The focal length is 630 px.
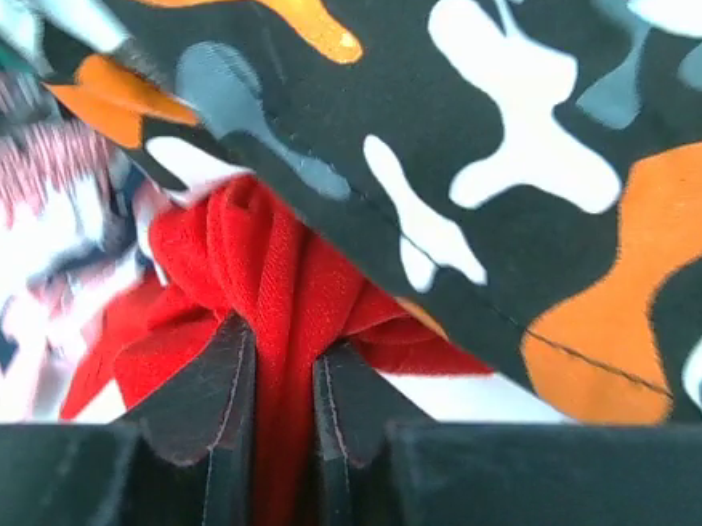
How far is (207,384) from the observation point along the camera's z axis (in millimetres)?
96

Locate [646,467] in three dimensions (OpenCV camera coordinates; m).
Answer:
(0.016, 0.011, 0.035)

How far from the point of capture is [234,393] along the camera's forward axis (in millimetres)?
92

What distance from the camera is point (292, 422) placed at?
104mm

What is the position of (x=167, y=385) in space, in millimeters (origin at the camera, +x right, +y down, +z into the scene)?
(-28, 19, 94)

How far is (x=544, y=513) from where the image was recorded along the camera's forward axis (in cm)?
3.3

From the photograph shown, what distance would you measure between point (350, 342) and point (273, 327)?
19 millimetres

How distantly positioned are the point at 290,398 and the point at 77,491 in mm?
72

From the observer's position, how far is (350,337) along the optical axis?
0.122 metres

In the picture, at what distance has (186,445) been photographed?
0.070m

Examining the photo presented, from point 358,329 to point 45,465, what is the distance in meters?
0.090

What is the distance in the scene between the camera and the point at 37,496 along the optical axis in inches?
1.25

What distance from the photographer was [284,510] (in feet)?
0.326
